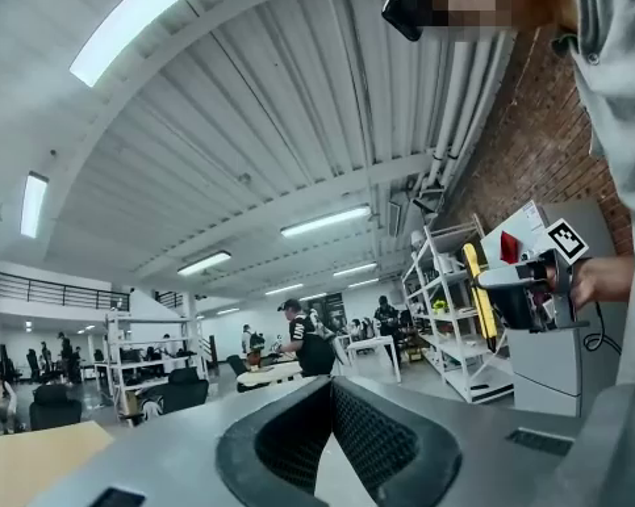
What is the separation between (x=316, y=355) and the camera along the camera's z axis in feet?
6.65

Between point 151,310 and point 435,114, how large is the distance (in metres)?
8.94

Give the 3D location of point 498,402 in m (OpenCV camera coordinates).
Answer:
(1.856, 1.462, 1.230)

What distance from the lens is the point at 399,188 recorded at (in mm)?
2846

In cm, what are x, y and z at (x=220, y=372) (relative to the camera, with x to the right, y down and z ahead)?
(-318.1, 369.4, 540.3)

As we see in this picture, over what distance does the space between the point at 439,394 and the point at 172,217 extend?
13.941 ft

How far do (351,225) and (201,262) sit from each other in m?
2.68

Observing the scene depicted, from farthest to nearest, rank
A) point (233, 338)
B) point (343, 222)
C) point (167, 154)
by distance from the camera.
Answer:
point (233, 338)
point (343, 222)
point (167, 154)

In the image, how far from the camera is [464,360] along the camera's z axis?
148.9 cm

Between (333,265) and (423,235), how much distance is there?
3245 mm

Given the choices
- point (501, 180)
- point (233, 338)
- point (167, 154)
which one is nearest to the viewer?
point (501, 180)

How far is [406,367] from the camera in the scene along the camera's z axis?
3486 mm

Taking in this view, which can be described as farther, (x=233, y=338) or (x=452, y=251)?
(x=233, y=338)

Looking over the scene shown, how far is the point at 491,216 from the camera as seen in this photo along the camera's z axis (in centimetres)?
167.4

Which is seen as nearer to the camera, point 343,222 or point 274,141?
point 274,141

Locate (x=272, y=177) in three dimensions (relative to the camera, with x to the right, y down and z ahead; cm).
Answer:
(-51.5, -87.9, 228.1)

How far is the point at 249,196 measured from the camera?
2485 mm

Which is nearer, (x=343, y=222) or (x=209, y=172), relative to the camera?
(x=209, y=172)

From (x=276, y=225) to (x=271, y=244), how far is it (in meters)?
0.73

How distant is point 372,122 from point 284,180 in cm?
115.2

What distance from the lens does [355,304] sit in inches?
218.14

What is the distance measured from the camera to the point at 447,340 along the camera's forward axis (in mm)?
2429

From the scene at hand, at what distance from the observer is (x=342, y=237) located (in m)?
4.14
